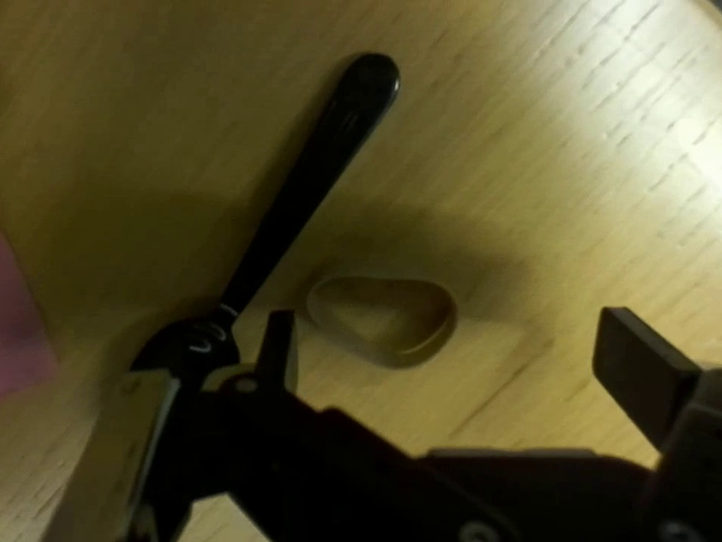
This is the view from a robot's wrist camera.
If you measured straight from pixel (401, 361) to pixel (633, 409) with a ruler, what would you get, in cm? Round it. ~7cm
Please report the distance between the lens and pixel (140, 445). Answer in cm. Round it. ~9cm
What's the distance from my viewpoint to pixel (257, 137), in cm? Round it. ~17cm
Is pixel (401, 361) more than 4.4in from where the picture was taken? Yep
